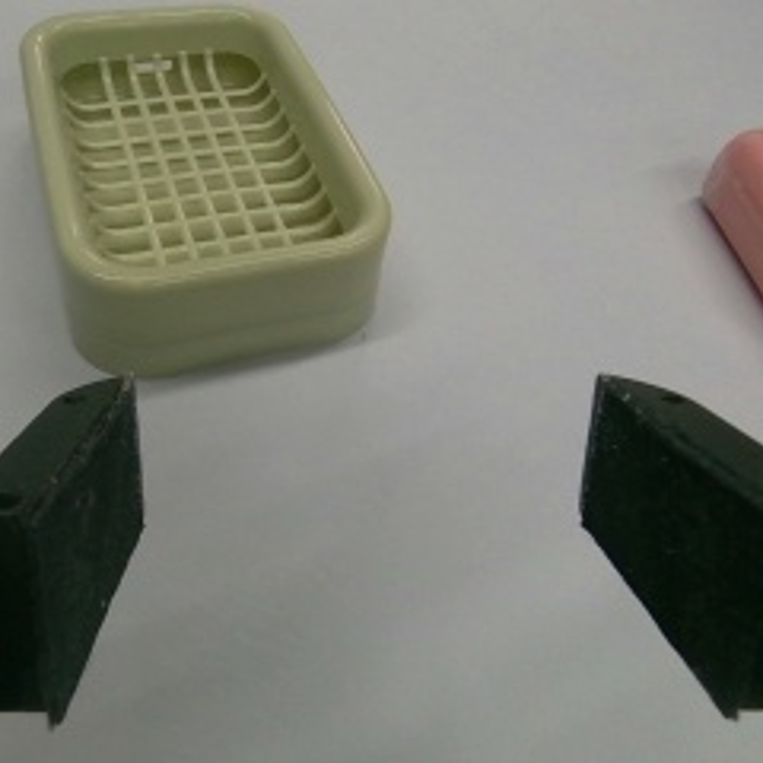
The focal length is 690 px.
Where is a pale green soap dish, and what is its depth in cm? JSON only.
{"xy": [220, 208], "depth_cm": 20.3}
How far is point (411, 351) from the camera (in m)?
0.194
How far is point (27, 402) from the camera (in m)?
0.173
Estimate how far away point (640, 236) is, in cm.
23.3
